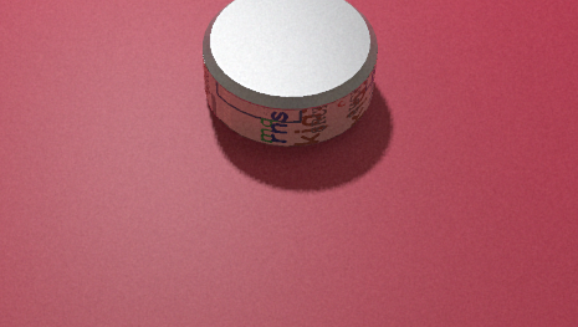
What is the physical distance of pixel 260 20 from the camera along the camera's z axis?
0.477 metres

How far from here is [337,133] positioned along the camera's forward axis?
0.470 m

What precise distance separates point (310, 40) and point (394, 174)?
0.249ft

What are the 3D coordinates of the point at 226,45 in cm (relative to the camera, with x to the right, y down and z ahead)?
(-3.0, -5.7, 46.6)

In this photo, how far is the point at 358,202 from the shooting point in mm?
452

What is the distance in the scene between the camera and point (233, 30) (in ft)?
1.551

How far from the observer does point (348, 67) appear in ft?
1.503

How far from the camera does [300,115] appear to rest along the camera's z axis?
45.0 cm

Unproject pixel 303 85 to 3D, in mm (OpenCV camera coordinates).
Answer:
(7, -36, 450)

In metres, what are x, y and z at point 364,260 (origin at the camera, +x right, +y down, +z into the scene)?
(0.033, 0.043, 0.432)

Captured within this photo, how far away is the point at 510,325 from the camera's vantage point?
0.414m

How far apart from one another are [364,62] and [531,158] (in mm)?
92

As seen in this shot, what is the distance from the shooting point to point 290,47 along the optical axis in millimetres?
466

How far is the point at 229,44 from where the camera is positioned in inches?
18.37
